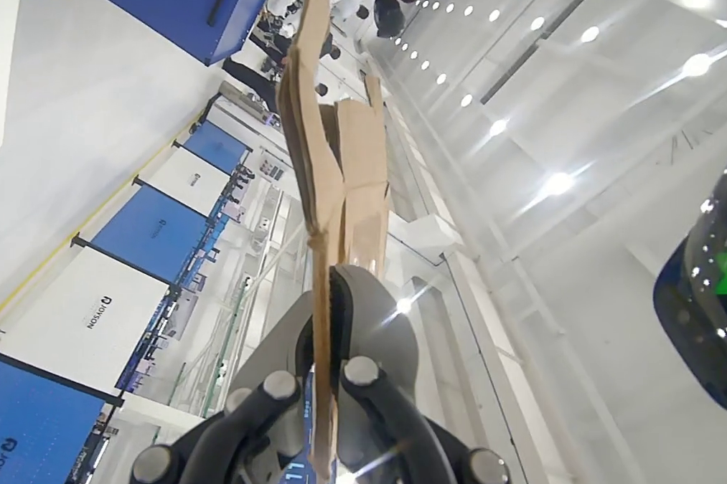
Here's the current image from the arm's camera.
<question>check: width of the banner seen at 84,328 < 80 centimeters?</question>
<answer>no</answer>
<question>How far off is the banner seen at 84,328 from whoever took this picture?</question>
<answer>321.9 centimeters from the camera.</answer>
